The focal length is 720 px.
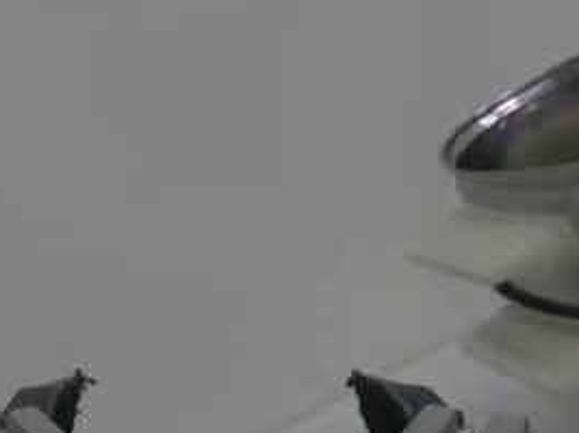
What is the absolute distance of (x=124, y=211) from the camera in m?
0.62

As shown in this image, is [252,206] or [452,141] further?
[252,206]

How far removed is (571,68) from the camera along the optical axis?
491 millimetres

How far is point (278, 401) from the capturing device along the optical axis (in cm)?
68.9

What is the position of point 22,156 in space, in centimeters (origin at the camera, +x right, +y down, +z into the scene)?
(-23.1, -5.2, 59.2)

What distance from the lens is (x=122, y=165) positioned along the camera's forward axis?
24.21 inches

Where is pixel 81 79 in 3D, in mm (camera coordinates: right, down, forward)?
(-179, -118, 594)

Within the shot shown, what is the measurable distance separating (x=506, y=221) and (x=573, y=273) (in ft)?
0.12

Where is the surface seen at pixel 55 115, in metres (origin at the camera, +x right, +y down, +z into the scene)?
(-0.202, -0.087, 0.593)

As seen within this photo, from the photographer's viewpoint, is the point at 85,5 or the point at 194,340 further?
the point at 194,340

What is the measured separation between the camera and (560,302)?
0.34 meters

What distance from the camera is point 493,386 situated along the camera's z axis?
0.61 meters

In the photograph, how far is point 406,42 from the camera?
660 millimetres

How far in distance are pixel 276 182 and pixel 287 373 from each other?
18.4cm

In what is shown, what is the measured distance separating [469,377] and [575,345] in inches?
12.30

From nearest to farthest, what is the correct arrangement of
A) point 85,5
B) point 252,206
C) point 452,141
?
point 452,141 → point 85,5 → point 252,206

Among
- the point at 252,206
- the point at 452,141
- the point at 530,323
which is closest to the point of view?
the point at 530,323

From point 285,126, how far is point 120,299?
21.6 cm

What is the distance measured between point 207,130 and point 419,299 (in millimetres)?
261

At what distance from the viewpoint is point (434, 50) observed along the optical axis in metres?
0.67

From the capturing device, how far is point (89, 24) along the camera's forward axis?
23.18 inches

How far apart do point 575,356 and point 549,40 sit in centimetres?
43.6

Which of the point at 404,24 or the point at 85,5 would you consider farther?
the point at 404,24
